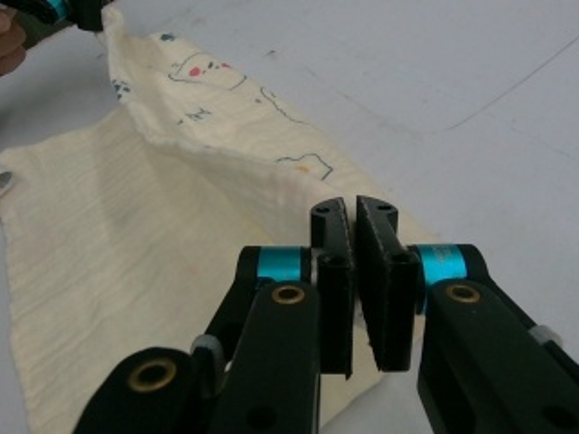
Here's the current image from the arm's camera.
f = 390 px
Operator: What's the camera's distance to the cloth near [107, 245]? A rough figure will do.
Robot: 0.23 metres
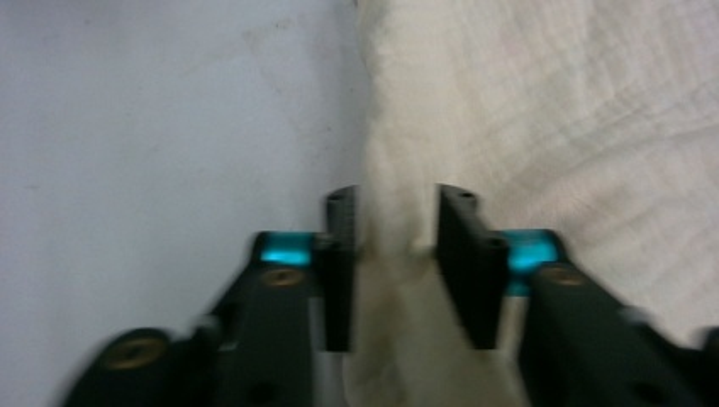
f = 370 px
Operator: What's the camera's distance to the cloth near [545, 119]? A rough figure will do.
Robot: 0.15 metres
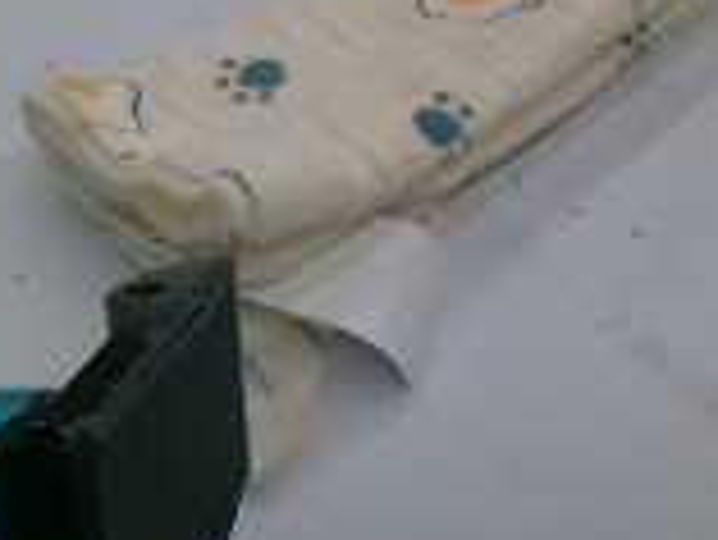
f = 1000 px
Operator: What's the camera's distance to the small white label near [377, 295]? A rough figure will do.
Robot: 0.19 metres
